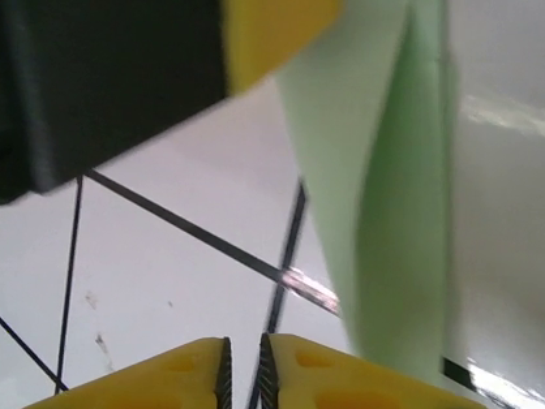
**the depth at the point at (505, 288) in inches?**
4.3 inches

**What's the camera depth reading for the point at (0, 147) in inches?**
3.4 inches

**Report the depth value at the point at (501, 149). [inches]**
4.2 inches

